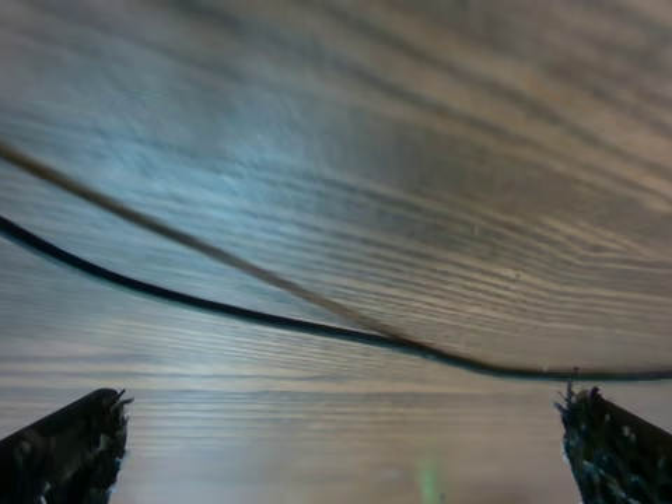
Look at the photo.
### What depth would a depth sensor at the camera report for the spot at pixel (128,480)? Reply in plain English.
Somewhere near 240mm.

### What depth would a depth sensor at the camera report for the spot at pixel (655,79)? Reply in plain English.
Somewhere near 107mm.

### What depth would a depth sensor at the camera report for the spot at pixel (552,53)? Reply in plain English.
Somewhere near 102mm.

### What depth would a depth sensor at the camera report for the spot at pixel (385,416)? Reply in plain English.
Somewhere near 212mm.

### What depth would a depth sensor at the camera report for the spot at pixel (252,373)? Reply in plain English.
Somewhere near 180mm.

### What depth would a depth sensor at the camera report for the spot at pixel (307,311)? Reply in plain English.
Somewhere near 157mm.

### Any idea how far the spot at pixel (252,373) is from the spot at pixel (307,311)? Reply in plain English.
Straight line: 42mm.

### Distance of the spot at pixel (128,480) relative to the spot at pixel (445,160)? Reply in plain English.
approx 234mm

